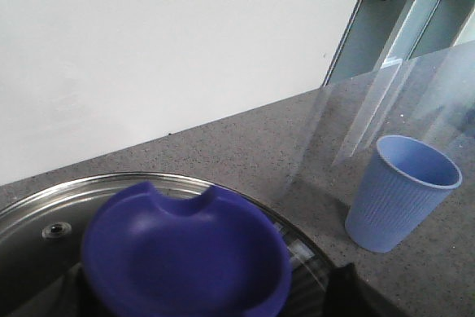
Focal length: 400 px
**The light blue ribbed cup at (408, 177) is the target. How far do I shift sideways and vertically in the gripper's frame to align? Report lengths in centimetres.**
The sideways and vertical offset from the gripper's axis to the light blue ribbed cup at (408, 177) is 17.1 centimetres right and 4.9 centimetres down.

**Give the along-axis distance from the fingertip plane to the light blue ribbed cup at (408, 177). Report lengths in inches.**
The light blue ribbed cup at (408, 177) is 9.0 inches ahead.

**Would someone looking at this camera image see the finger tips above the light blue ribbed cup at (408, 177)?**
No.

